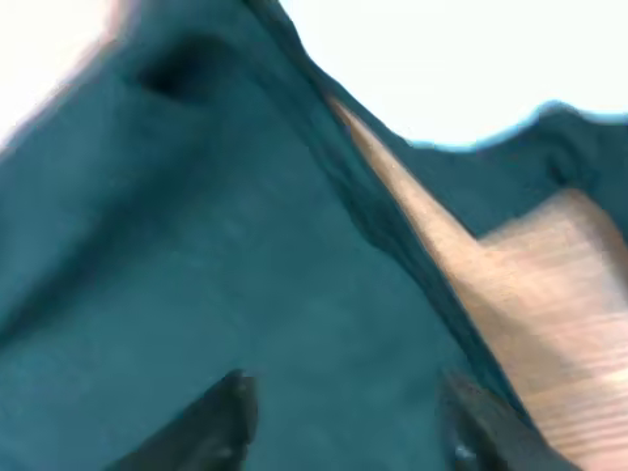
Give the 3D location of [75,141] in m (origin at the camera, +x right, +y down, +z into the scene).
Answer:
(-0.111, -0.044, 0.206)

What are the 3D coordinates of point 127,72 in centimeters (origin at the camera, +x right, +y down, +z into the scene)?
(-7.8, -6.9, 18.4)

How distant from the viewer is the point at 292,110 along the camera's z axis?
166mm

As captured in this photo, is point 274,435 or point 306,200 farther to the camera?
point 274,435

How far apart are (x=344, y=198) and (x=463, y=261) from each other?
0.05 meters

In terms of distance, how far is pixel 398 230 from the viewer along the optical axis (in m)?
0.16

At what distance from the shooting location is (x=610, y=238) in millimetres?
136

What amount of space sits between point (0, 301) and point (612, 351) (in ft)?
0.97

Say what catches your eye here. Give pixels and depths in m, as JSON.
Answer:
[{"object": "black cloth", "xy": [168, 262], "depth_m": 0.203}]

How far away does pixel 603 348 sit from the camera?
0.14 m

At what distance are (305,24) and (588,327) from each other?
0.490ft

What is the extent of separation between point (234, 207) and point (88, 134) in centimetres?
7.9

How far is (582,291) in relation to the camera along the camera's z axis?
14.2 cm

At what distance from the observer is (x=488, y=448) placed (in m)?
0.07

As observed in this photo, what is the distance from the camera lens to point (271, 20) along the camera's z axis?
0.519ft

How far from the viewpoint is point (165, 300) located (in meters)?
0.21

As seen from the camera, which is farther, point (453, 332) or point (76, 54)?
point (76, 54)

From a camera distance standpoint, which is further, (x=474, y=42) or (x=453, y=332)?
(x=453, y=332)
